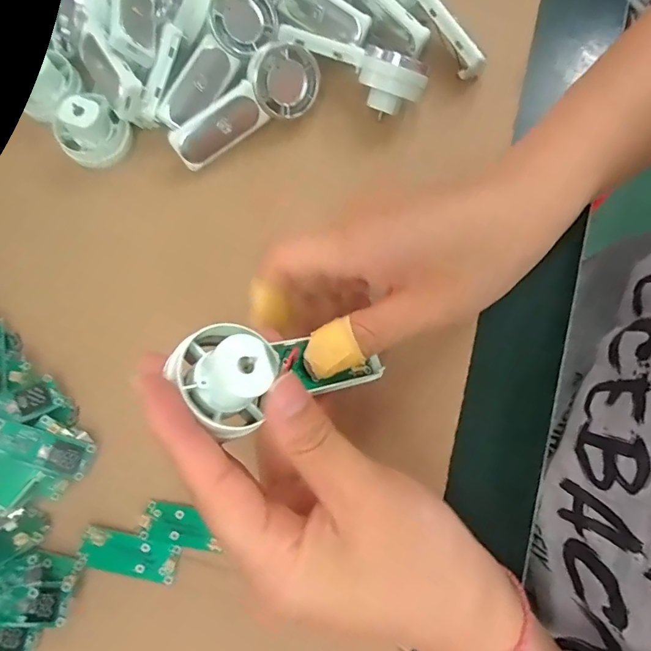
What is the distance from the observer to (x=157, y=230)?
0.28 metres

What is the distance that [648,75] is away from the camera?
0.22 metres

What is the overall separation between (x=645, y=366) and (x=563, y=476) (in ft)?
0.22

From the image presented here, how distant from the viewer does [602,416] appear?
0.23 m

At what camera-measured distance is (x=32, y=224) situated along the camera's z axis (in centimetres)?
27.4

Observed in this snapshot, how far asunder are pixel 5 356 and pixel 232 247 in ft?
0.44

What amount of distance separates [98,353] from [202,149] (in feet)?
0.42

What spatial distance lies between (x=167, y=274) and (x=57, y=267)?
0.200 ft

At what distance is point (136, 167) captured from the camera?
0.910ft

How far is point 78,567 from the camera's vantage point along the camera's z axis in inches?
9.10

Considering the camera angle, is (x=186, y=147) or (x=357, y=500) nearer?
(x=357, y=500)

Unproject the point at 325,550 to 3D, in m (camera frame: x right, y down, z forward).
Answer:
(0.000, 0.071, 0.147)

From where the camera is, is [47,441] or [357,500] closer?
[357,500]

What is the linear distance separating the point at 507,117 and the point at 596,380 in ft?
0.55

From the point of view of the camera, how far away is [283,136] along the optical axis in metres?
0.29

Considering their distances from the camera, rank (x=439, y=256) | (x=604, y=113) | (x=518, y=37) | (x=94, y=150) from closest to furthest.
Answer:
(x=439, y=256) < (x=604, y=113) < (x=94, y=150) < (x=518, y=37)

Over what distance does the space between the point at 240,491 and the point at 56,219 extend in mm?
217

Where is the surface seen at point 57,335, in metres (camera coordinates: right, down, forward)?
(-0.148, 0.006, 0.258)

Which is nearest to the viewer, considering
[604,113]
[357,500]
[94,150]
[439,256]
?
[357,500]

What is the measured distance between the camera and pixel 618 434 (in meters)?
0.21

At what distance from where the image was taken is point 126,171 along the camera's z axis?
278 mm

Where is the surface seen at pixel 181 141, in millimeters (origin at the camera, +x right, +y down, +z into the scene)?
(-81, -104, 263)

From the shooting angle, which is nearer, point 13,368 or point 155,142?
point 13,368
